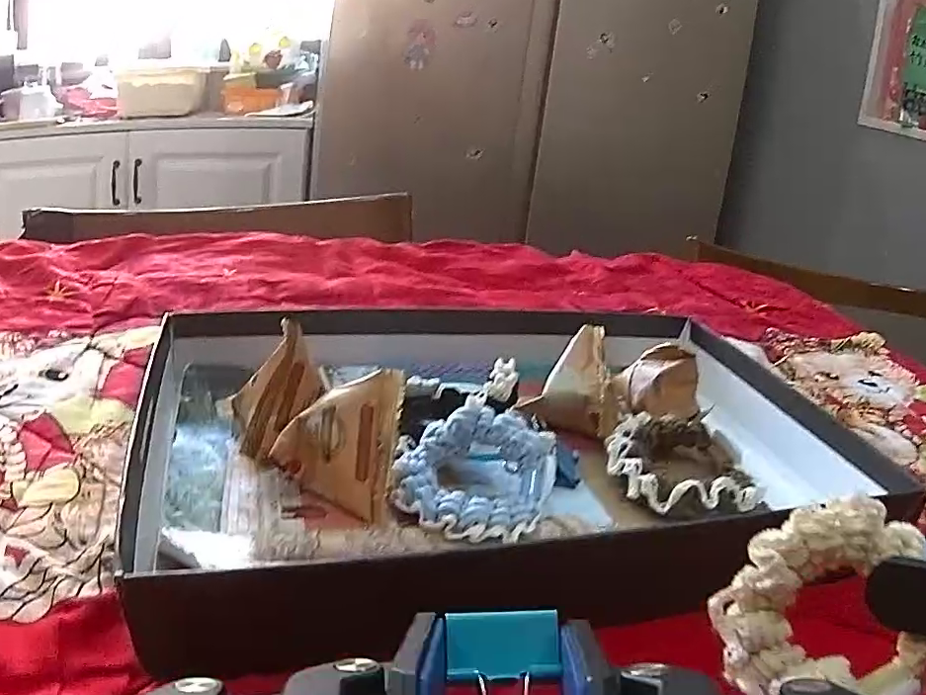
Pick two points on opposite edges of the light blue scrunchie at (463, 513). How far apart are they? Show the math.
True span ≈ 5.8 cm
Opposite edges: (412, 444), (542, 503)
Span in pixels = √((542 − 412)² + (503 − 444)²) = 143 px
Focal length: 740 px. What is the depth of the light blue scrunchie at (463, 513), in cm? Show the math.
Depth = focal length × true span / span in pixels = 740 × 5.8 / 143 = 30.0 cm
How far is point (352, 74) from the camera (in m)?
1.274
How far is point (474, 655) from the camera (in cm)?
13.8
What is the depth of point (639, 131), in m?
1.466
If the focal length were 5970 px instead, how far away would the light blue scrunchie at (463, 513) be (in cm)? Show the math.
Depth = focal length × true span / span in pixels = 5970 × 5.8 / 143 = 242.1 cm
